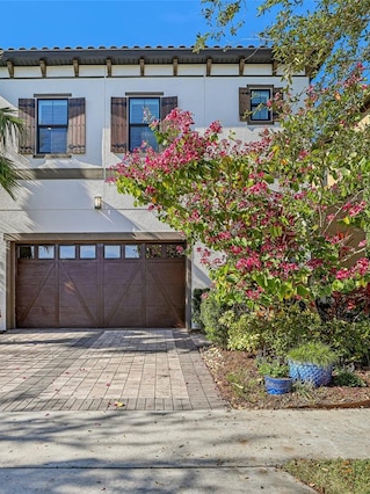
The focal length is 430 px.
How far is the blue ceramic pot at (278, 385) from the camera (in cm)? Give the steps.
Endpoints: (264, 385), (292, 387)
True span ≈ 36.0 cm
Span in pixels = √((292 − 264)² + (387 − 385)²) = 28 px
Distance = focal length × true span ÷ span in pixels = 430 × 36.0 ÷ 28 = 552.9 cm
